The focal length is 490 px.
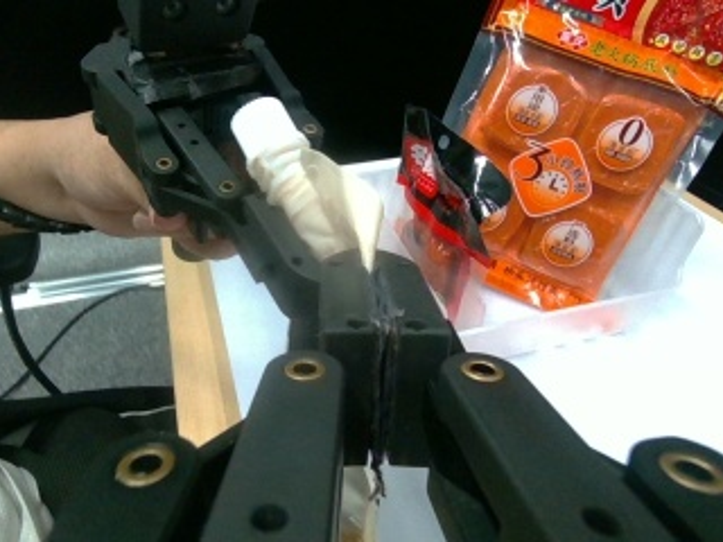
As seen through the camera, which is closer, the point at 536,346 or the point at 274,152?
the point at 274,152

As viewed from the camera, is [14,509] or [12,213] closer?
[12,213]

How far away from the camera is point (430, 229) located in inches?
13.09

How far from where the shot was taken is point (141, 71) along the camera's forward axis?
0.558 ft

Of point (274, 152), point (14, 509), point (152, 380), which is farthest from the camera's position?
point (152, 380)

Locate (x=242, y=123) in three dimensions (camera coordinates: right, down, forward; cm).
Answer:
(-3.4, -4.3, 13.9)

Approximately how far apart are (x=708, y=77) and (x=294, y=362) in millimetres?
400

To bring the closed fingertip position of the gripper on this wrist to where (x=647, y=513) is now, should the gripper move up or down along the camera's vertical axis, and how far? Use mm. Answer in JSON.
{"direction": "down", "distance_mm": 17}

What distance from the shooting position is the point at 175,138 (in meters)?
0.161

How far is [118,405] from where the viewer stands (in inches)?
15.13

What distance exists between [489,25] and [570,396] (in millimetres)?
277

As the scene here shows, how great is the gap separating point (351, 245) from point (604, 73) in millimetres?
315

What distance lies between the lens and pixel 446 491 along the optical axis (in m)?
0.076

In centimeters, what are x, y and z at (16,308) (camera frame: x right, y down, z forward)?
(-94.3, 10.2, 125.6)

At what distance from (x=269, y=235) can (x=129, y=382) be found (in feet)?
3.725

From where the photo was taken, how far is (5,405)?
329 millimetres

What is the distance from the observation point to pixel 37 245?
416mm

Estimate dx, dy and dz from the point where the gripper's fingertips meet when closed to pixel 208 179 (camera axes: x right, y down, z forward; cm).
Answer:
(-4.6, -3.5, 3.8)

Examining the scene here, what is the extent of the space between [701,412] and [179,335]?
376 mm

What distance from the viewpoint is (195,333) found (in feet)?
1.274

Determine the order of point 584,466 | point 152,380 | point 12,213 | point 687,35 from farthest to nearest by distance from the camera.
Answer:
1. point 152,380
2. point 687,35
3. point 12,213
4. point 584,466

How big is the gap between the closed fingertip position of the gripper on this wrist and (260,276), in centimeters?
5.0

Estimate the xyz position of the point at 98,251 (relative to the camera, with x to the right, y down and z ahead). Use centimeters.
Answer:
(-82.1, -6.0, 145.8)

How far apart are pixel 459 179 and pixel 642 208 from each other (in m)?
0.180

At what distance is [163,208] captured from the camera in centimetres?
15.8

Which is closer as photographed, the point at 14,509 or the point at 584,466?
the point at 584,466

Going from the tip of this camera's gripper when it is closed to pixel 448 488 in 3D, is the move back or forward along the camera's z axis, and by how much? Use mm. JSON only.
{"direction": "back", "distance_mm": 37}
